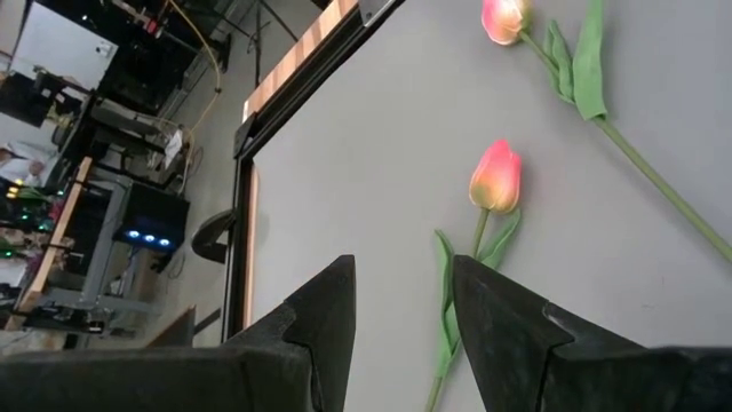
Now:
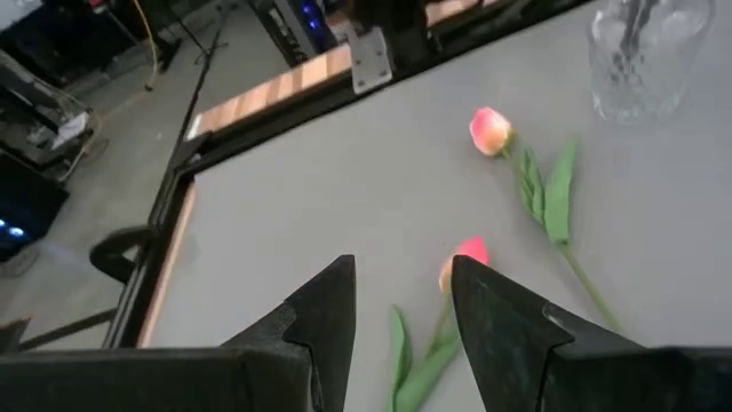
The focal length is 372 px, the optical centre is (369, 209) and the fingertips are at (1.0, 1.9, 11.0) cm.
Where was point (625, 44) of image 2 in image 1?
out of view
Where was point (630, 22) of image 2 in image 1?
out of view
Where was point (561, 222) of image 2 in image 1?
[594, 97]
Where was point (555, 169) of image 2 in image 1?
[580, 38]
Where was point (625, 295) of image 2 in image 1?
[680, 156]
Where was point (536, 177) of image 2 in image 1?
[562, 53]
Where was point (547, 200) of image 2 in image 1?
[575, 75]
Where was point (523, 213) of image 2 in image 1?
[553, 97]
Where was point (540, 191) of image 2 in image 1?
[567, 67]
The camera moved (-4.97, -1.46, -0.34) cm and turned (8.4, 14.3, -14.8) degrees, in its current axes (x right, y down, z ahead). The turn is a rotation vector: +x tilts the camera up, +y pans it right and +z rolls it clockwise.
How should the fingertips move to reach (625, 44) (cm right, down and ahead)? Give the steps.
In image 1: out of view, so can't triangulate
Depth by eye ≈ 26.0 cm
Right of the camera ≈ 18.1 cm
Down from the camera ≈ -11.7 cm
Offset = (right, down, depth) − fingertips = (18.1, -11.7, 26.0) − (1.0, 1.9, 11.0) = (17.1, -13.6, 15.0) cm
Between the fingers? no
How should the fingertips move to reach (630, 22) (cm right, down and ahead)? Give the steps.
In image 1: out of view, so can't triangulate
Depth by eye ≈ 25.4 cm
Right of the camera ≈ 18.1 cm
Down from the camera ≈ -13.0 cm
Offset = (right, down, depth) − fingertips = (18.1, -13.0, 25.4) − (1.0, 1.9, 11.0) = (17.1, -14.9, 14.4) cm
Between the fingers? no
